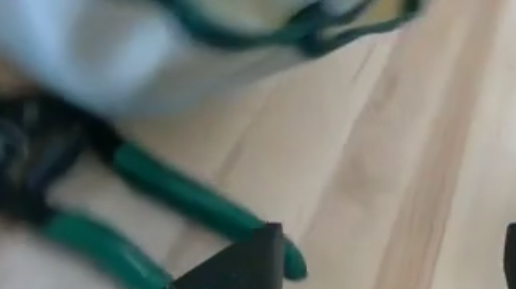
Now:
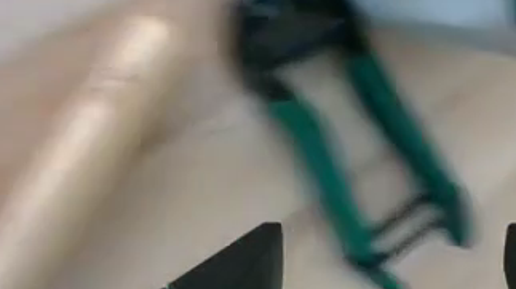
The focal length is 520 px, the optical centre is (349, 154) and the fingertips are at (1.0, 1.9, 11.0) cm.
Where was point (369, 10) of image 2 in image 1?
[105, 109]
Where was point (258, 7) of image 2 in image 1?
out of view
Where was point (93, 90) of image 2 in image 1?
out of view
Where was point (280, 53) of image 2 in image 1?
[35, 180]
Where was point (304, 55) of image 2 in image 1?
[62, 172]
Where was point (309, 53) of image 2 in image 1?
[66, 169]
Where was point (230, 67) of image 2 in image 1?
out of view
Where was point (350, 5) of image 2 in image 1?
[88, 112]
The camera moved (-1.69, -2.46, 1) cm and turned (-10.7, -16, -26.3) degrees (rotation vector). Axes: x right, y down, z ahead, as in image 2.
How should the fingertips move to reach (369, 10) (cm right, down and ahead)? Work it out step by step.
Match in image 1: (105, 109)
Lens distortion: small
Corrected for the turn = (105, 109) rotated by (10.7, 16, 26.3) degrees = (318, -51)
Parallax in y = -51 - 10 = -61 px
Pixels from centre = -51 - 154 = -205 px
Depth = (focal length * move down - pixels from centre * move ahead) / parallax = (520 * (-2.46) - (-205) * 1) / (-61) = (-1279.2 - (-205)) / (-61) = -1074.2 / (-61) = 17.6 cm
Right of the camera = (x - centre x) * depth / focal length = (369 - 349) * 17.6 / 520 = 0.7 cm
Down from the camera = (y - centre y) * depth / focal length = (10 - 154) * 17.6 / 520 = -4.9 cm
From the fingertips = (right, down, depth) - fingertips = (0.7, -4.9, 17.6) - (1.0, 1.9, 11.0) = (-0.3, -6.8, 6.6) cm
Would closing now pinch that exact spot? no
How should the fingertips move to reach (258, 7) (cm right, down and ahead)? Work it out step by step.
Match in image 1: out of view, so can't triangulate
Estimated depth ~ 15.8 cm
Right of the camera = (x - centre x) * depth / focal length = (258 - 349) * 15.8 / 520 = -2.8 cm
Down from the camera = (y - centre y) * depth / focal length = (7 - 154) * 15.8 / 520 = -4.5 cm
From the fingertips = (right, down, depth) - fingertips = (-2.8, -4.5, 15.8) - (1.0, 1.9, 11.0) = (-3.8, -6.4, 4.8) cm
Would closing now pinch that exact spot? no
